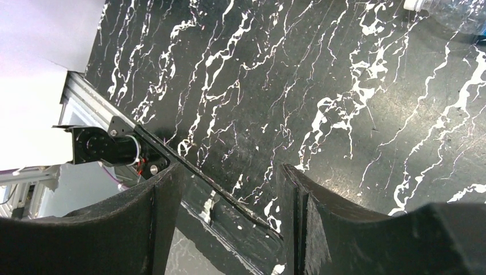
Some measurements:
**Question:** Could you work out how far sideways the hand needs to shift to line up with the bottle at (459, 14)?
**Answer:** Right by 0.255 meters.

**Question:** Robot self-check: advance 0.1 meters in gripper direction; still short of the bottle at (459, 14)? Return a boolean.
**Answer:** True

